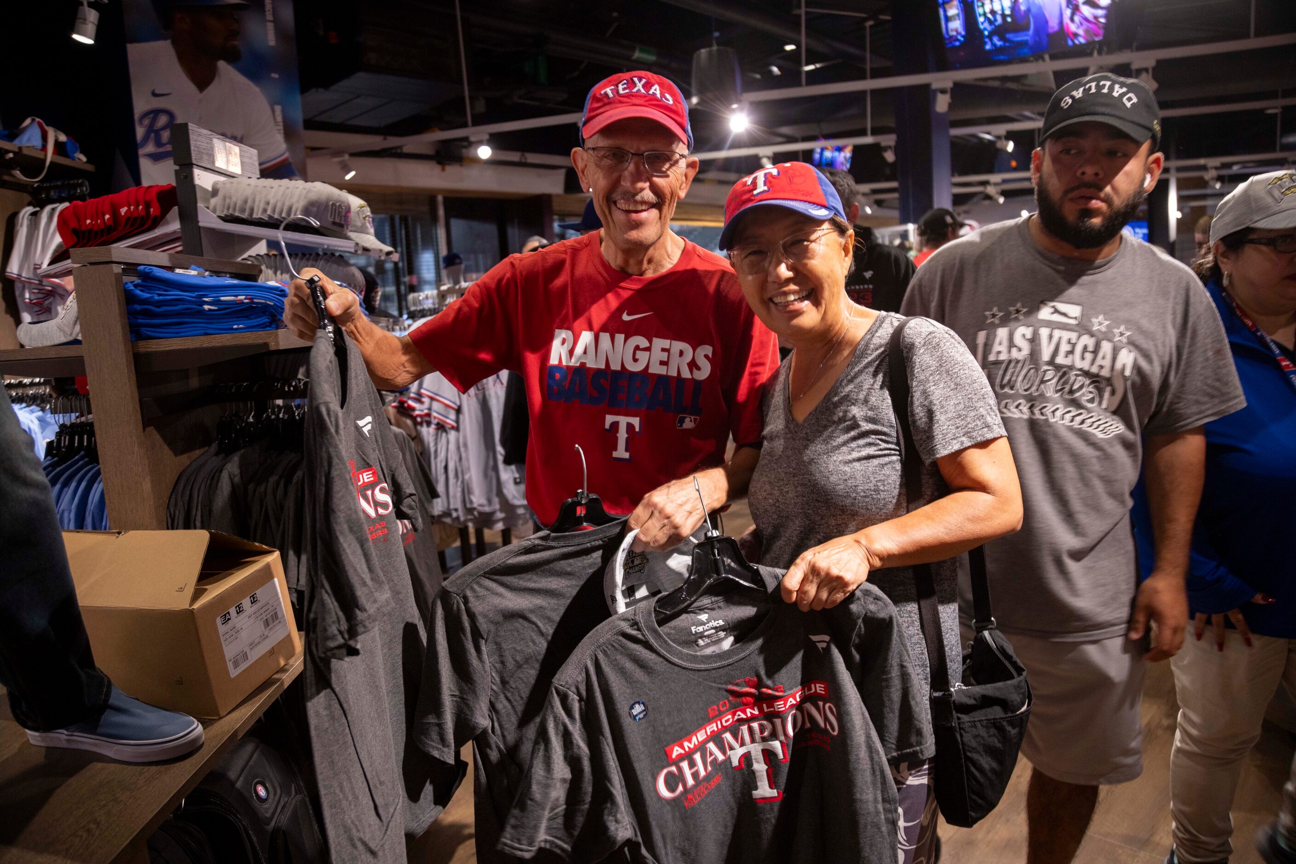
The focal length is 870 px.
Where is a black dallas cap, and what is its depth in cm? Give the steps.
Pixel: (1106, 106)
Opposite edges: (1049, 102), (1160, 110)
Size in pixels = sqrt((1160 - 1049)**2 + (110 - 102)**2) = 111 px
True size ~ 20.9 cm
Distance from the camera = focal length * true size / size in pixels = 870 * 20.9 / 111 = 163.8 cm
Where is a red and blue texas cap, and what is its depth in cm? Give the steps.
Pixel: (780, 194)
Opposite edges: (725, 204), (835, 189)
Size in pixels = sqrt((835 - 725)**2 + (204 - 189)**2) = 111 px
True size ~ 17.6 cm
Distance from the camera = focal length * true size / size in pixels = 870 * 17.6 / 111 = 137.9 cm
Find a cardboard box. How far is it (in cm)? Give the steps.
Pixel: (183, 614)
Opposite edges: (69, 562), (292, 656)
Size in pixels = sqrt((292 - 69)**2 + (656 - 562)**2) = 242 px
True size ~ 40.2 cm
Distance from the camera = focal length * true size / size in pixels = 870 * 40.2 / 242 = 144.5 cm
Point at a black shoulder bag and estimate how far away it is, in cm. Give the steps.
Pixel: (985, 665)
Opposite edges: (899, 323), (993, 809)
Size in pixels = sqrt((993 - 899)**2 + (809 - 323)**2) = 495 px
True size ~ 81.0 cm
Distance from the camera = focal length * true size / size in pixels = 870 * 81.0 / 495 = 142.4 cm
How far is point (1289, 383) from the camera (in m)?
1.836
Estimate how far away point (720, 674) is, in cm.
131.2
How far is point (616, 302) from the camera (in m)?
1.746
